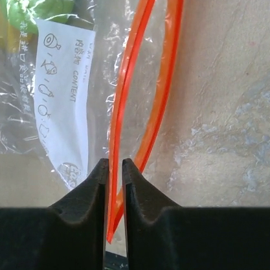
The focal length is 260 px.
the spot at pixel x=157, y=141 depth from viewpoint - 21.9 cm.
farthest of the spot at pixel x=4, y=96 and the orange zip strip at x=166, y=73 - The spot at pixel x=4, y=96.
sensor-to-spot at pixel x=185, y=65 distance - 19.3 cm.
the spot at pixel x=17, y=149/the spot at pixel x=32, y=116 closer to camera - The spot at pixel x=32, y=116.
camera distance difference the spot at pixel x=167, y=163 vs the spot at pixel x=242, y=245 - 18.6 cm.
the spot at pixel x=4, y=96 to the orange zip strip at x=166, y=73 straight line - 21.4 cm.
